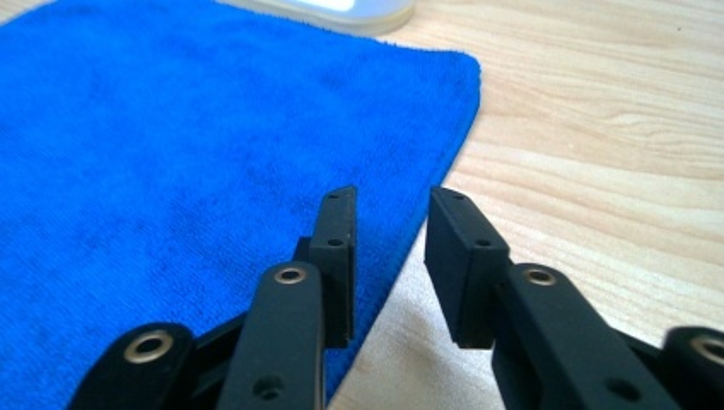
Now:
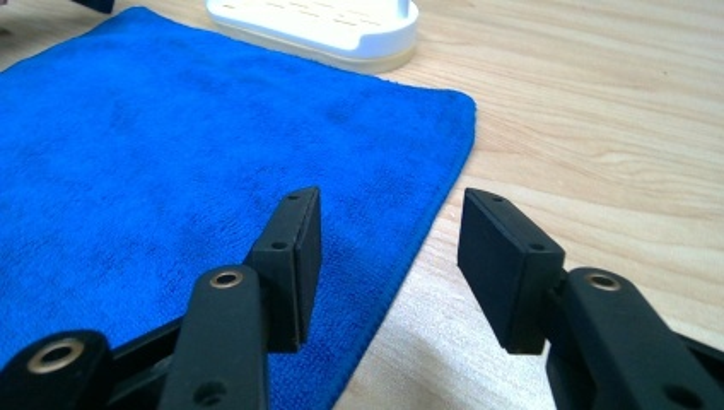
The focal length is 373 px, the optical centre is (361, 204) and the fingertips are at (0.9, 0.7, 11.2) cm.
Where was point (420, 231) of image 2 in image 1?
[426, 200]
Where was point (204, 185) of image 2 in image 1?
[192, 157]
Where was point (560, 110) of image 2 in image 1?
[569, 70]
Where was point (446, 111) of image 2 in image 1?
[449, 73]
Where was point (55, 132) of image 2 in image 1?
[29, 104]
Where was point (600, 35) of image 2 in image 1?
out of view
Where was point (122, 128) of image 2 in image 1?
[101, 100]
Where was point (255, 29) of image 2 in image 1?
out of view
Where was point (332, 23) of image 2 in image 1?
out of view
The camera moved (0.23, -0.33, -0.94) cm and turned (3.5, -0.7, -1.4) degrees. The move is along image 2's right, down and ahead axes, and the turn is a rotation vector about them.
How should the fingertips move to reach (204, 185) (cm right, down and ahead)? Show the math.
Match in image 1: (192, 157)
Lens distortion: small
Without the rotation = (192, 157) rotated by (-3.5, 0.7, 1.4) degrees = (199, 176)
Parallax in y = 176 - 185 = -9 px, too small to triangulate
Depth by eye ≈ 17.4 cm
Right of the camera = (x - centre x) × depth / focal length = (204 - 361) × 17.4 / 373 = -7.3 cm
Down from the camera = (y - centre y) × depth / focal length = (185 - 204) × 17.4 / 373 = -0.9 cm
Offset = (right, down, depth) - fingertips = (-7.3, -0.9, 17.4) - (0.9, 0.7, 11.2) = (-8.2, -1.6, 6.2) cm
Between the fingers? no
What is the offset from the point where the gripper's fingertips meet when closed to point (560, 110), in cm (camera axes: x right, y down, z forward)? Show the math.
Match in image 1: (569, 70)
Lens distortion: small
Without the rotation = (569, 70) rotated by (-3.5, 0.7, 1.4) degrees = (574, 99)
Parallax in x = 574 - 560 = 14 px
Pixels from centre = 574 - 361 = 213 px
Depth = (focal length × move right - pixels from centre × move ahead) / parallax = (373 × 0.23 - 213 × (-0.94)) / 14 = (85.79 - (-200.22)) / 14 = 286.01 / 14 = 20.4 cm
Right of the camera = (x - centre x) × depth / focal length = (560 - 361) × 20.4 / 373 = 10.9 cm
Down from the camera = (y - centre y) × depth / focal length = (110 - 204) × 20.4 / 373 = -5.1 cm
Offset = (right, down, depth) - fingertips = (10.9, -5.1, 20.4) - (0.9, 0.7, 11.2) = (10.0, -5.8, 9.2) cm
Between the fingers? no
